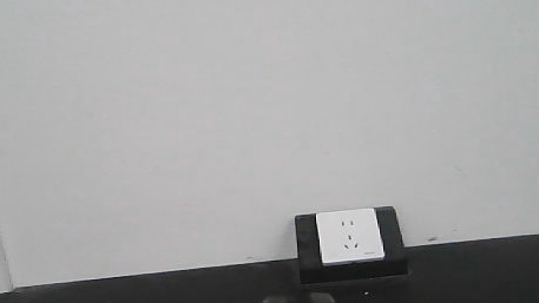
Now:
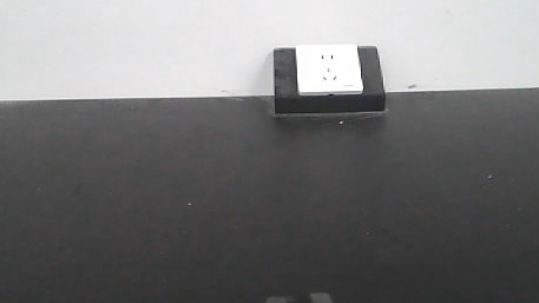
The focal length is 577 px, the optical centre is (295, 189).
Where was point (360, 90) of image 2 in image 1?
[382, 256]
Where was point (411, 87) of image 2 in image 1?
[430, 240]
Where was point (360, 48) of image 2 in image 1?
[378, 211]
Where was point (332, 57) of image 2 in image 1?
[351, 222]
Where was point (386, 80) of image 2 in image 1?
[405, 238]
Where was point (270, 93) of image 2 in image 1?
[294, 257]
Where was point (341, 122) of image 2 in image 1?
[366, 292]
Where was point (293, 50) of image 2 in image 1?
[313, 216]
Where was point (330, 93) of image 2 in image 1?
[353, 262]
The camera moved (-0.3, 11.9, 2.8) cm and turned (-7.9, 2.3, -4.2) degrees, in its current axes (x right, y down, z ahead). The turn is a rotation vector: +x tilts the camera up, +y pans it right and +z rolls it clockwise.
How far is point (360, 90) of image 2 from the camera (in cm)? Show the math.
In image 1: (382, 256)
Lens distortion: small
Corrected for the turn = (382, 256) rotated by (7.9, -2.3, 4.2) degrees = (356, 181)
Disparity in y = 181 − 90 = 91 px
Pixels from centre = 181 − 189 = -8 px
Depth = (focal length × move down − pixels from centre × move ahead) / disparity = (577 × 11.9 − (-8) × 2.8) / 91 = (6866.3 − (-22.4)) / 91 = 6888.7 / 91 = 75.7 cm
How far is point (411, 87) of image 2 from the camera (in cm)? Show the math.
In image 1: (430, 240)
Lens distortion: small
Corrected for the turn = (430, 240) rotated by (7.9, -2.3, 4.2) degrees = (404, 169)
Disparity in y = 169 − 87 = 82 px
Pixels from centre = 169 − 189 = -20 px
Depth = (focal length × move down − pixels from centre × move ahead) / disparity = (577 × 11.9 − (-20) × 2.8) / 82 = (6866.3 − (-56)) / 82 = 6922.3 / 82 = 84.4 cm
